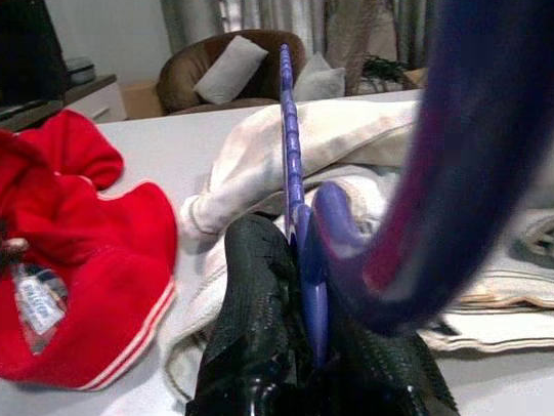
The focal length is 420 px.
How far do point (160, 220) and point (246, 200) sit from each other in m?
0.10

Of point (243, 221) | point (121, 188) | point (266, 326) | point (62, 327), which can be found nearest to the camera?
point (266, 326)

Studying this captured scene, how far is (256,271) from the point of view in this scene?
0.07 m

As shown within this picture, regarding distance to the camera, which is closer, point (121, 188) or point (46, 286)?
point (46, 286)

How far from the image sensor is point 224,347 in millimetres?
61

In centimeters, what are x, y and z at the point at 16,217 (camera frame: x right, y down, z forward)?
(-20.6, 0.8, 32.2)

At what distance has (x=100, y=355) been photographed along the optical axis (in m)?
0.23

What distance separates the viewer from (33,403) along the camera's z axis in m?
0.23

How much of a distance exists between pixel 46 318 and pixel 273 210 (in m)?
0.16

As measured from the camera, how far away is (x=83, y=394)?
22.8 centimetres

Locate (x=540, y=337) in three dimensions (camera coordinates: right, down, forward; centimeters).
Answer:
(13.2, 6.5, 21.0)

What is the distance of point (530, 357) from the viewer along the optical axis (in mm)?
210

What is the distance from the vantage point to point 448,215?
7.1cm

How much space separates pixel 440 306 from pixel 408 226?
0.01 meters

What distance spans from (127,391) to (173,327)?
4.9cm

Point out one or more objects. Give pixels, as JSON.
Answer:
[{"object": "purple wire", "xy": [297, 225]}]

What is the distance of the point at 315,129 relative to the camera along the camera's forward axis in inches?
11.69

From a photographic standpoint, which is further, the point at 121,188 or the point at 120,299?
the point at 121,188
